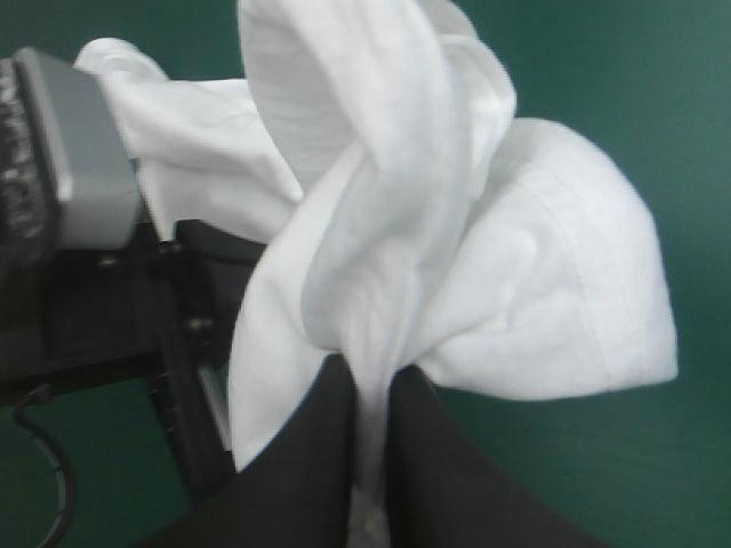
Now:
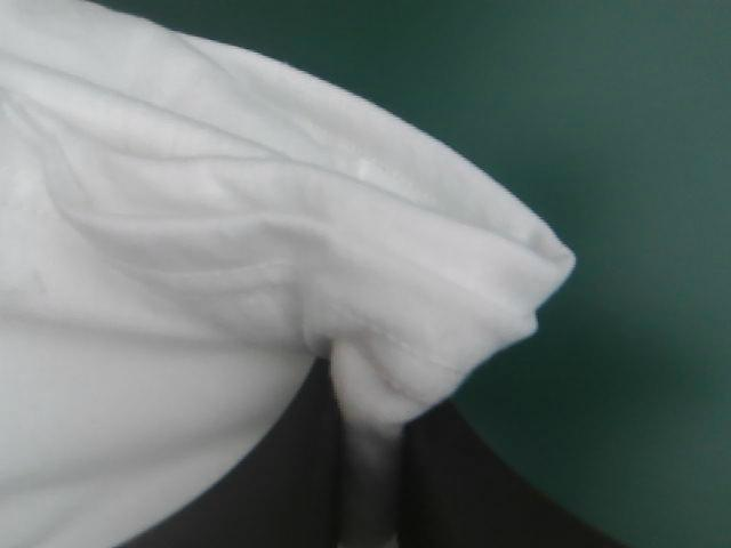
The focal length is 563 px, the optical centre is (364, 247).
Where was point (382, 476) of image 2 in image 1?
moved
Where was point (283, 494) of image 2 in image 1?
on the gripper
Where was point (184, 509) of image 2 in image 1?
on the gripper
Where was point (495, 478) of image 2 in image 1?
on the gripper
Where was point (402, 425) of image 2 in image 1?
on the gripper
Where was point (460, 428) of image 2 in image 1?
on the gripper
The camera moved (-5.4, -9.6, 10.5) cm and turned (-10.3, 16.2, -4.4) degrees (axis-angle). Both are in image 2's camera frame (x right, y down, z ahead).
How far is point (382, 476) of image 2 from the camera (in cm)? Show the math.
In image 1: it moved, so can't triangulate
Depth by eye ≈ 10.0 cm
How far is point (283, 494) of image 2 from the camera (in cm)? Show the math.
In image 1: it moves with the camera, so can't triangulate
Depth by eye ≈ 7.0 cm
